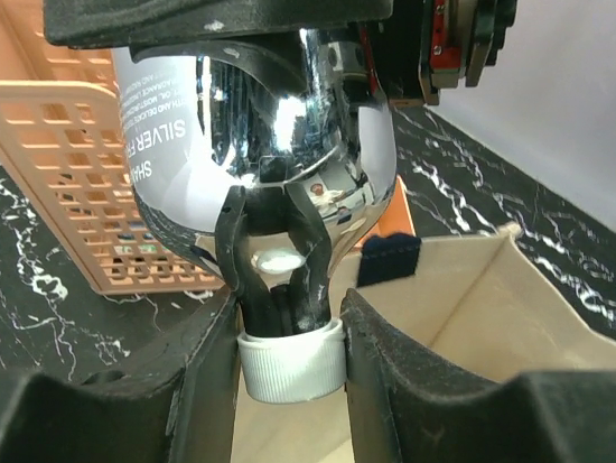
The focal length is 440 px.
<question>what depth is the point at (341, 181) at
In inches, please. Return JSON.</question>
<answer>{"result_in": 4.4}</answer>
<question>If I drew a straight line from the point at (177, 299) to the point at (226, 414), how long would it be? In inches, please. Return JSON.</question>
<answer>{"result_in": 14.8}</answer>
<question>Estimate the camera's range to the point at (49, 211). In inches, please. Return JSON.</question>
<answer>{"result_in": 12.7}</answer>
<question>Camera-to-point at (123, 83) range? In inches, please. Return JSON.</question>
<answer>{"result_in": 4.5}</answer>
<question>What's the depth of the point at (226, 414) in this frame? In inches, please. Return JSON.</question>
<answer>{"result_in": 4.1}</answer>
